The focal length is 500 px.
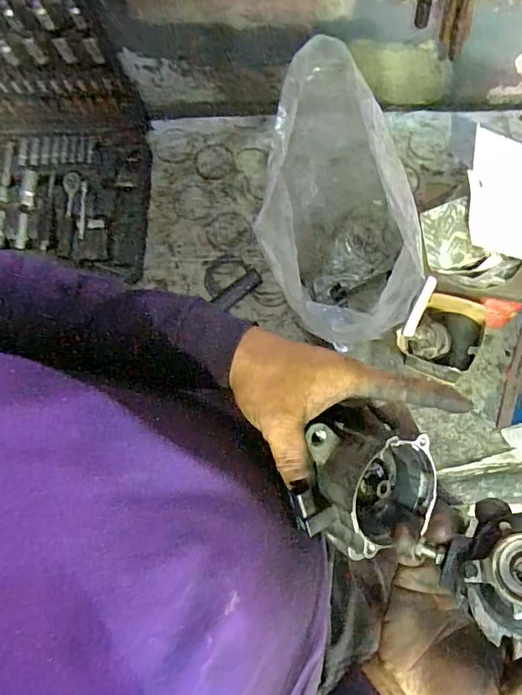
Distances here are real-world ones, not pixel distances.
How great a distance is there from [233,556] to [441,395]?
6.54 inches

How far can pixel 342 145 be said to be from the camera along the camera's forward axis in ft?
2.204

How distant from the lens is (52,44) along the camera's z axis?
0.858 metres

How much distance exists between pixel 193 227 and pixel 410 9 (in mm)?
488

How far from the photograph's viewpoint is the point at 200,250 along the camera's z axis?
3.008 feet

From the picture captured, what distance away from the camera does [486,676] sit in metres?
0.258

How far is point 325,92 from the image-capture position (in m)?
0.562

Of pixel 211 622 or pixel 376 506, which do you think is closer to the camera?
pixel 211 622

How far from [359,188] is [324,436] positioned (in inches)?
21.15

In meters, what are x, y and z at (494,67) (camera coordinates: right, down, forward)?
(0.432, -0.501, 0.869)

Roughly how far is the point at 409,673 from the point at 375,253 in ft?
2.248

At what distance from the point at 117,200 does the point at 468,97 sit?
68.0 cm

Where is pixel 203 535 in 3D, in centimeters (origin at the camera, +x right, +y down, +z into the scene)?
(-2.7, 10.6, 27.7)

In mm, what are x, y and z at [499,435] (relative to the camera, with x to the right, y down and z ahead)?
(389, 144, 724)

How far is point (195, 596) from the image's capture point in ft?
0.847

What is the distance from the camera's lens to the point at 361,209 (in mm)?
823

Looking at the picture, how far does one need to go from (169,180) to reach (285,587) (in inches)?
32.32

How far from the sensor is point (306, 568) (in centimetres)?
32.6

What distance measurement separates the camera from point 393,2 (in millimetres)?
768
